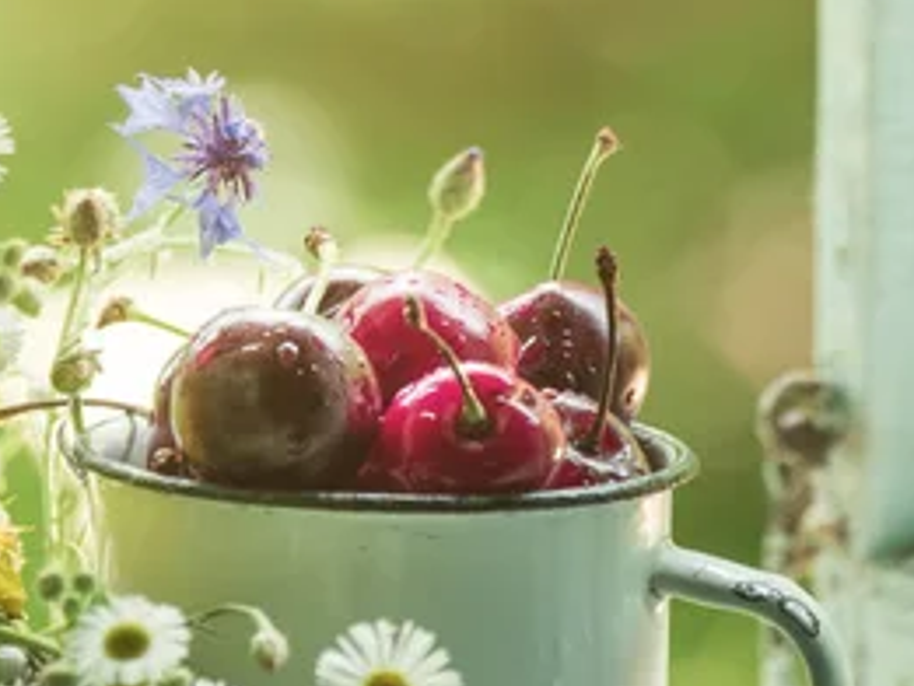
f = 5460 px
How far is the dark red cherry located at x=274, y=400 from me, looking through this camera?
The camera is 730 mm from the dark red cherry located at x=274, y=400.
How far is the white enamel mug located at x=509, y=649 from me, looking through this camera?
The camera is 737 mm from the white enamel mug located at x=509, y=649.
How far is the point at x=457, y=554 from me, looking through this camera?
The camera is 732 mm from the point at x=457, y=554.
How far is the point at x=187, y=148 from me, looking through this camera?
The camera is 773 mm from the point at x=187, y=148.
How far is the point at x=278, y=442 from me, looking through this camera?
The camera is 732 mm from the point at x=278, y=442.
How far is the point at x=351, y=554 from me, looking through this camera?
The camera is 732 mm from the point at x=351, y=554.
